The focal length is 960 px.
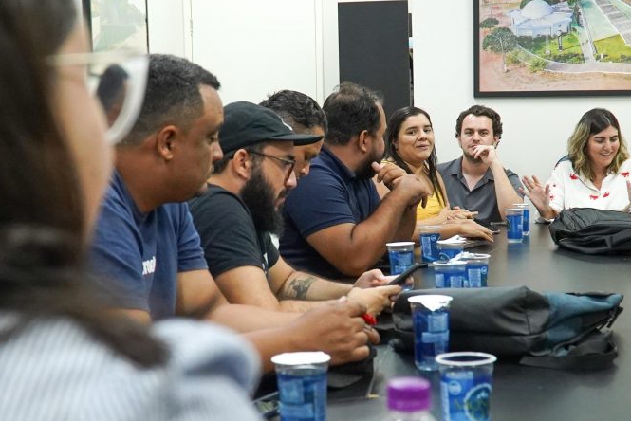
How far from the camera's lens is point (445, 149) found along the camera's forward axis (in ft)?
19.1

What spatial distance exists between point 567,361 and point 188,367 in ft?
4.64

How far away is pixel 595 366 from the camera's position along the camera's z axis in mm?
1854

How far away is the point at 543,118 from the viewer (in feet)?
19.0

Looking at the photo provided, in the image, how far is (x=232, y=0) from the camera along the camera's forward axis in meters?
7.23

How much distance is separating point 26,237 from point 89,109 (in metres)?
0.14

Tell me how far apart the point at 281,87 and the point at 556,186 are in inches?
102

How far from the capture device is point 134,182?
7.44 feet

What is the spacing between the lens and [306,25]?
717 cm

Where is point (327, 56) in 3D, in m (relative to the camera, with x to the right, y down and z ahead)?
(0.09, -1.14, 7.18)

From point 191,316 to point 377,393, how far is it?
0.76m

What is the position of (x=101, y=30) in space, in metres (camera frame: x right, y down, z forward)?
(-1.18, -0.99, 5.37)

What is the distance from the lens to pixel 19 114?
22.7 inches

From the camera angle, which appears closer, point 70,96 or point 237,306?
point 70,96

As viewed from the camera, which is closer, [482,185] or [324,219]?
[324,219]

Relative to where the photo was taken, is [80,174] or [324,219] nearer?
[80,174]

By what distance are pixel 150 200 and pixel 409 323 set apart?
2.25 ft

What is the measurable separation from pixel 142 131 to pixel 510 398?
1086 mm

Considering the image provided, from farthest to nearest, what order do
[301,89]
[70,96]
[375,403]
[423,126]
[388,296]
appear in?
[301,89]
[423,126]
[388,296]
[375,403]
[70,96]

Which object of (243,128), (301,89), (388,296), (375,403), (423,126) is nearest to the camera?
(375,403)

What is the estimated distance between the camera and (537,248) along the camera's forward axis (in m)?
3.78

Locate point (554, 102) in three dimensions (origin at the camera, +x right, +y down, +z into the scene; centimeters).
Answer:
(144, -65, 579)

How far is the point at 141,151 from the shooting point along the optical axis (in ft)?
7.42
